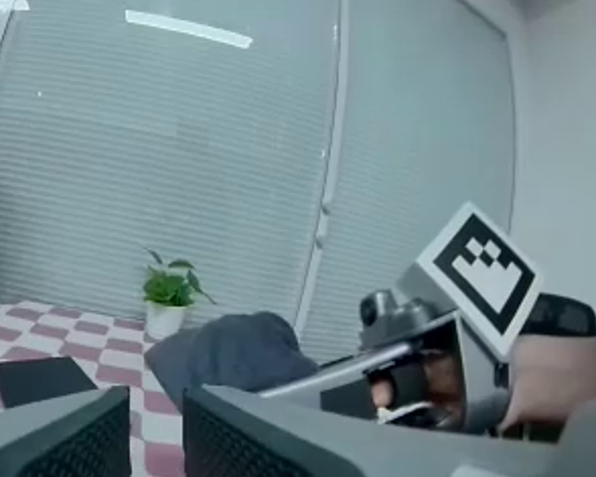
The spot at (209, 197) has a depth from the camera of 851mm.
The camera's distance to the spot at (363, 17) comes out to 1076mm.
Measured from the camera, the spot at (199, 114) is 824mm away.
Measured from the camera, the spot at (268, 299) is 951mm away.
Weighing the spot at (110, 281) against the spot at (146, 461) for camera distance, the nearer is the spot at (146, 461).
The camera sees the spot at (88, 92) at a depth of 672mm.
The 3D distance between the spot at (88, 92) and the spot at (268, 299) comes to 826mm.
